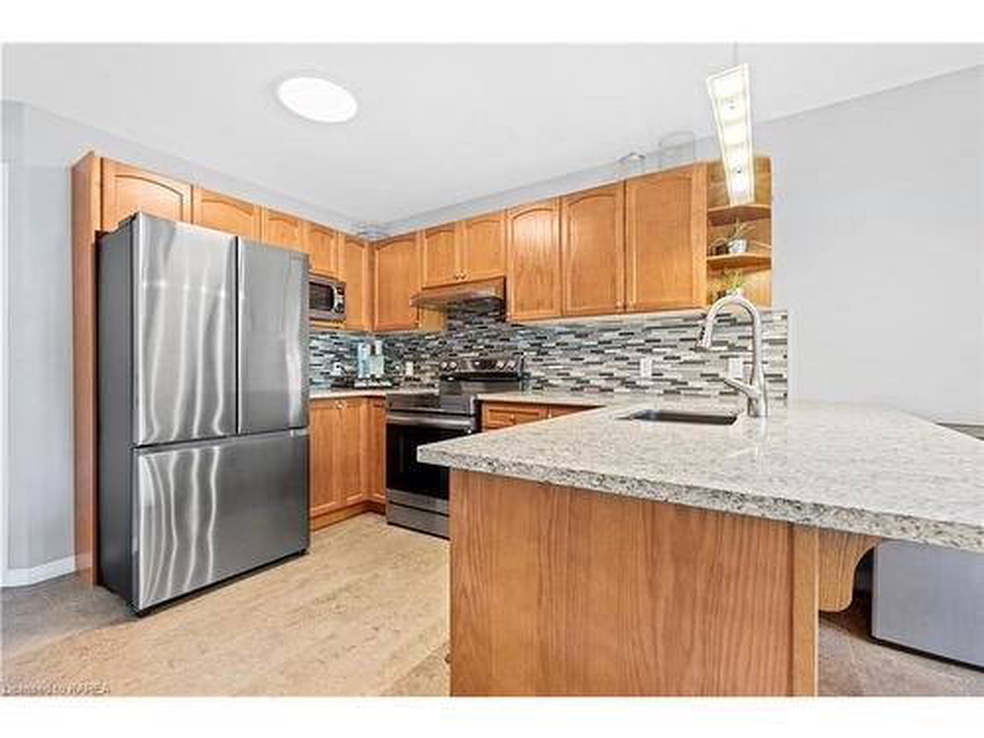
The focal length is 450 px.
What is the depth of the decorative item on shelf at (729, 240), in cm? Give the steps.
Endpoints: (709, 248), (749, 248)
Actual size ≈ 22.0 cm
Size in the image = 749 − 709 = 40 px
Distance from the camera = focal length × actual size ÷ size in the image = 450 × 22.0 ÷ 40 = 247.5 cm
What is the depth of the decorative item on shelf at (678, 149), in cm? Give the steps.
Endpoints: (655, 151), (696, 151)
Actual size ≈ 23.1 cm
Size in the image = 696 − 655 = 41 px
Distance from the camera = focal length × actual size ÷ size in the image = 450 × 23.1 ÷ 41 = 253.5 cm
